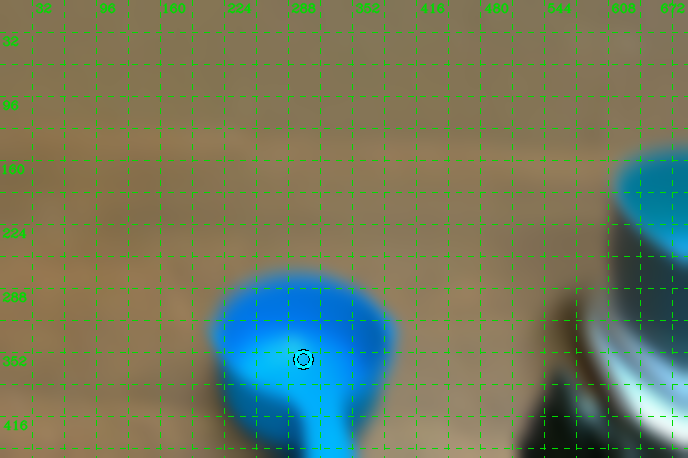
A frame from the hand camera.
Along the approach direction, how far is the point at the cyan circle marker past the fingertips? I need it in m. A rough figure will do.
0.18 metres ahead.

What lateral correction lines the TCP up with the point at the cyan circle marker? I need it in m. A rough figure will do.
0.02 metres to the right, roughly.

